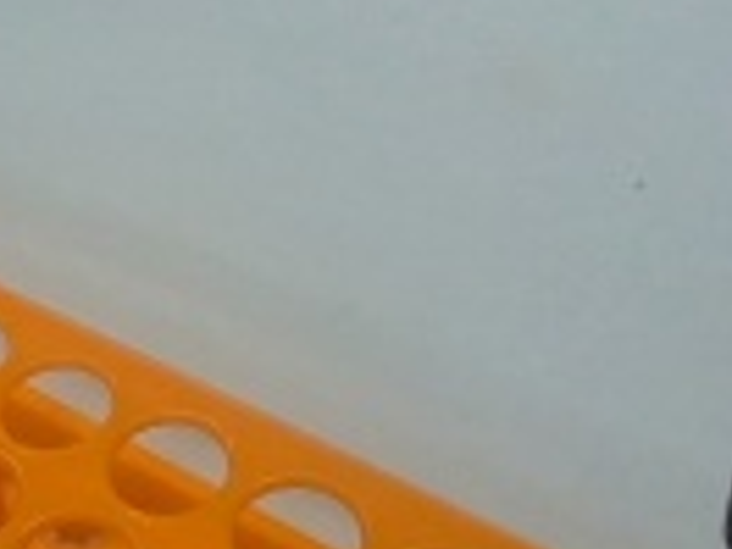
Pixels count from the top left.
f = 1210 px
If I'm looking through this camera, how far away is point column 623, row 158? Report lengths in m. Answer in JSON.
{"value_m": 0.316}
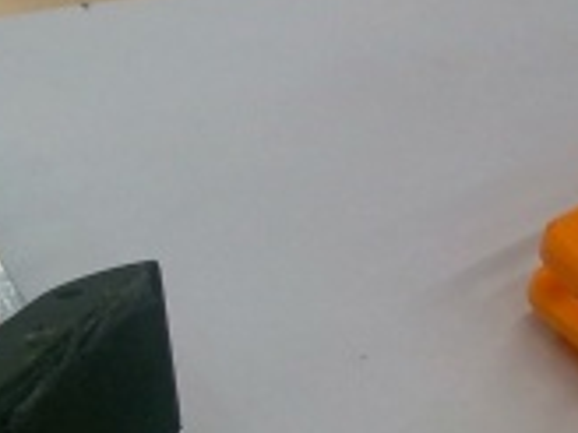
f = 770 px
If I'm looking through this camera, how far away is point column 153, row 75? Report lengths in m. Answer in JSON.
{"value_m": 0.412}
